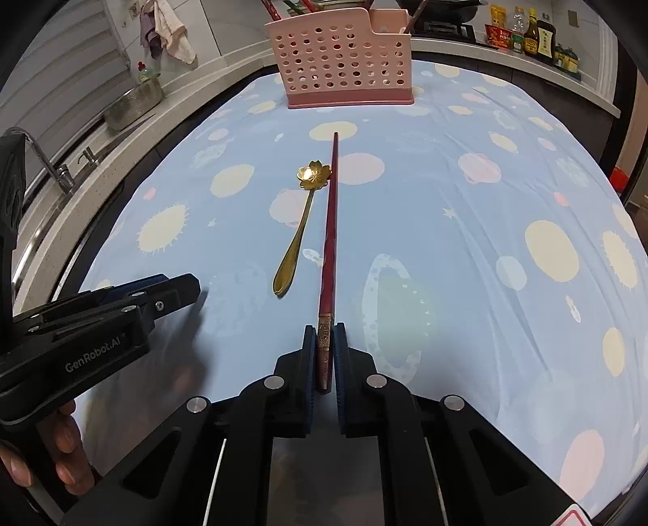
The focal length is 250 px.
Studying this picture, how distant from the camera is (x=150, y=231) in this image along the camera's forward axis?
0.214m

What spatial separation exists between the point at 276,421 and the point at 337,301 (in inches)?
3.15

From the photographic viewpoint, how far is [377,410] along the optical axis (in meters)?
0.069

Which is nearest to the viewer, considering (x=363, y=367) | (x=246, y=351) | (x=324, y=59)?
(x=363, y=367)

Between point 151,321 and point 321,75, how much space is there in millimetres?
337

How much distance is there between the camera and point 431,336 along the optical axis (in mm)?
116

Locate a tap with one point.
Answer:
[44, 158]

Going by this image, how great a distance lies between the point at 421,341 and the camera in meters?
0.115

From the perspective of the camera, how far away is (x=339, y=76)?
25.6 centimetres

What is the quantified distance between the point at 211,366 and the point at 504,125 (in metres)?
0.391

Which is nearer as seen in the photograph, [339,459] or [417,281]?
[339,459]

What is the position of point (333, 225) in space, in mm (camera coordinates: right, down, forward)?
(6, -31, 166)

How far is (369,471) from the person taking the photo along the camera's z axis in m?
0.085

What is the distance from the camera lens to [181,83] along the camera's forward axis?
642 millimetres

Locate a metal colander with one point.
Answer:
[134, 105]

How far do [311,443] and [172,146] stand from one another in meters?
0.547

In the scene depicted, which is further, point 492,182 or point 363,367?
point 492,182

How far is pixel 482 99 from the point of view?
0.877ft

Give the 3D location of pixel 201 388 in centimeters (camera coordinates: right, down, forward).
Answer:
(-7.1, 6.7, 12.1)
